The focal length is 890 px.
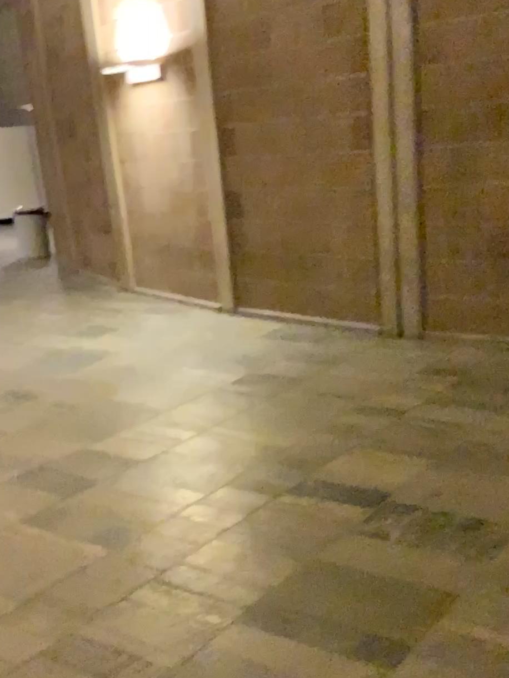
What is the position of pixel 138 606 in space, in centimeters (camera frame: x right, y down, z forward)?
(-40, 92, 300)

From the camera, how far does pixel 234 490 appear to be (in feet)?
12.8

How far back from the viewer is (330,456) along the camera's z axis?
4.17m

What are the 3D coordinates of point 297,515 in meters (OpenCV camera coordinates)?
(0.17, 0.72, 3.59)

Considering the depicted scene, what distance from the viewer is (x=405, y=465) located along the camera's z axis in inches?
157

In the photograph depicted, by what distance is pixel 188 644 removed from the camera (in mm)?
2752

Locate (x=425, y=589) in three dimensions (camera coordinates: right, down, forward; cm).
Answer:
(58, 85, 292)

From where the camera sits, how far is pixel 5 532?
145 inches

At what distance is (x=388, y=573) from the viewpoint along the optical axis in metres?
3.06

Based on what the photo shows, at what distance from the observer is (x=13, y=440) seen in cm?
482

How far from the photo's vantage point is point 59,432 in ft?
16.0

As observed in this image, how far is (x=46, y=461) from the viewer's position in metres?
4.47
